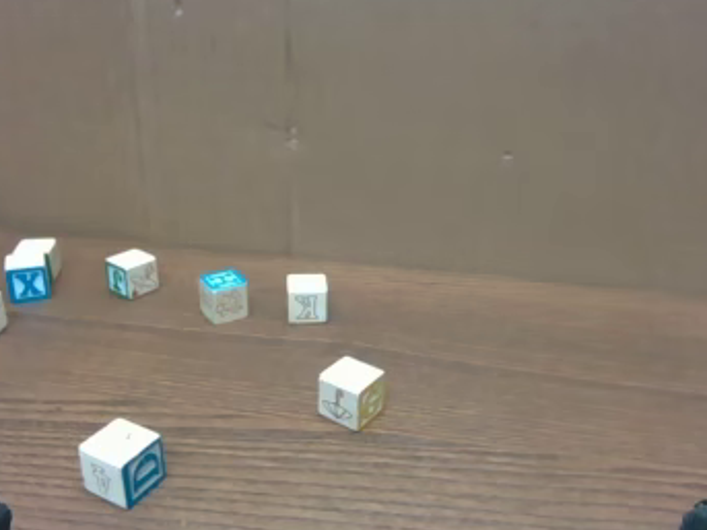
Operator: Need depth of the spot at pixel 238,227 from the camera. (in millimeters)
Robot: Maybe 657 mm.
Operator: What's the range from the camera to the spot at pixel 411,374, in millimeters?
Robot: About 464 mm from the camera.
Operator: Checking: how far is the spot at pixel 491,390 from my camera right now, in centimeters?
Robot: The camera is 44.8 cm from the spot at pixel 491,390.
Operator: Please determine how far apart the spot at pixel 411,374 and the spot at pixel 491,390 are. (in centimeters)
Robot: Roughly 5.6 cm in a straight line.
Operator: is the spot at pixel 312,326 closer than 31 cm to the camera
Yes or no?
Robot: No
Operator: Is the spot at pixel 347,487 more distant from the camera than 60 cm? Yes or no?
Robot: No
